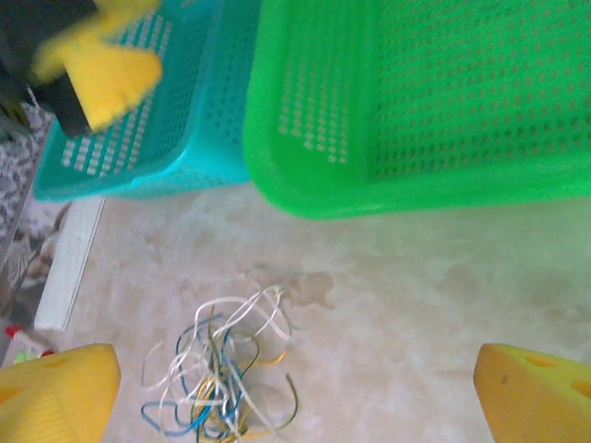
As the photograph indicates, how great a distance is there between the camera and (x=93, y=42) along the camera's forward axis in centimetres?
14.0

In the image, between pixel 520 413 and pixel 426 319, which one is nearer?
pixel 520 413

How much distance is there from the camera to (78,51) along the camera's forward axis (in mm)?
137

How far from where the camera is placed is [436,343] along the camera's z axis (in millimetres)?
217

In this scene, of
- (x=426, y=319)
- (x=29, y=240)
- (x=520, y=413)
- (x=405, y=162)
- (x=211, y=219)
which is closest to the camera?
(x=520, y=413)

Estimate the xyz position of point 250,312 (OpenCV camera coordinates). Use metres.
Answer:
(-0.038, 0.073, 0.304)

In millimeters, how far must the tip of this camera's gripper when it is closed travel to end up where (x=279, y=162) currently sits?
138

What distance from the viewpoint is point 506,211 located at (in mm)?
217

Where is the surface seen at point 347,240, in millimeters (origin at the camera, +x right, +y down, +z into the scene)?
(39, 11, 272)

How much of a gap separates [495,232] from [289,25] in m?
0.192

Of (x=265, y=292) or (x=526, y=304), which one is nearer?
(x=526, y=304)

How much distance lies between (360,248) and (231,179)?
0.140 m

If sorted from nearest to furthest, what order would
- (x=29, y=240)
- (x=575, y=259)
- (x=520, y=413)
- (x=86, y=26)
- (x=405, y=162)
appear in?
(x=520, y=413), (x=86, y=26), (x=575, y=259), (x=405, y=162), (x=29, y=240)

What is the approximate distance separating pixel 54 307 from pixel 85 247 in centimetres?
8.3

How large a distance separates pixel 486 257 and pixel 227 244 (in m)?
0.218

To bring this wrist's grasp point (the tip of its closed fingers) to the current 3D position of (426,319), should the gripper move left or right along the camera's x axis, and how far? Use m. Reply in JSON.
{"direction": "right", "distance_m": 0.080}

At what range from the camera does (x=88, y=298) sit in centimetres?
45.5

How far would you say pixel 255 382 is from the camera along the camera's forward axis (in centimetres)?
28.1

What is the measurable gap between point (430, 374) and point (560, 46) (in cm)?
21.6

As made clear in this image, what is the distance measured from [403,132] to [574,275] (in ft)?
0.460

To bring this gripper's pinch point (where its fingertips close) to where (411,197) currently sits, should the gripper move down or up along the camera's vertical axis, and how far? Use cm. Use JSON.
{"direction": "up", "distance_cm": 4.7}

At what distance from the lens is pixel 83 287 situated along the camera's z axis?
0.469m

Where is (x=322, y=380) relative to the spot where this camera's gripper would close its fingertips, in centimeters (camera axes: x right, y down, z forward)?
(1.8, 7.2, 15.7)

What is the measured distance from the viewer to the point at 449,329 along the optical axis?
216 millimetres

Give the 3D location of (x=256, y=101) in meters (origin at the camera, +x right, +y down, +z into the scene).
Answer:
(-0.025, -0.078, 0.227)

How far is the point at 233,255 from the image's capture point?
0.334m
